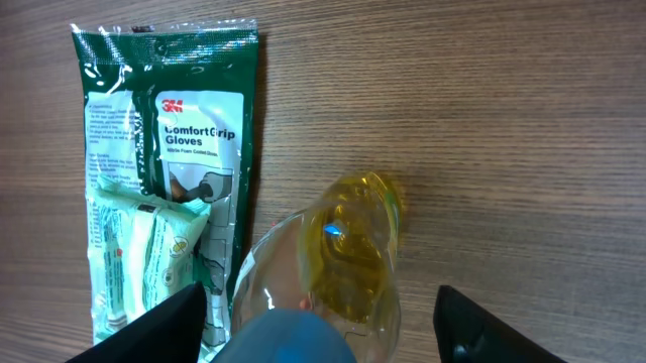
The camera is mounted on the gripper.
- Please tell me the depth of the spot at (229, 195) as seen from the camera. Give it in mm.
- The depth is 212 mm.
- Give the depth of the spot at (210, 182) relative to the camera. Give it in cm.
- Depth: 21.4 cm.
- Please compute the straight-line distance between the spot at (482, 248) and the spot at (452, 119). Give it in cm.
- Just about 7.8 cm.
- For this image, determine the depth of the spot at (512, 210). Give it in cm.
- Roughly 18.4 cm from the viewpoint.
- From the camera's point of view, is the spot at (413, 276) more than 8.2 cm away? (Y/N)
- Y
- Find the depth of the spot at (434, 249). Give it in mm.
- I'd estimate 198 mm.
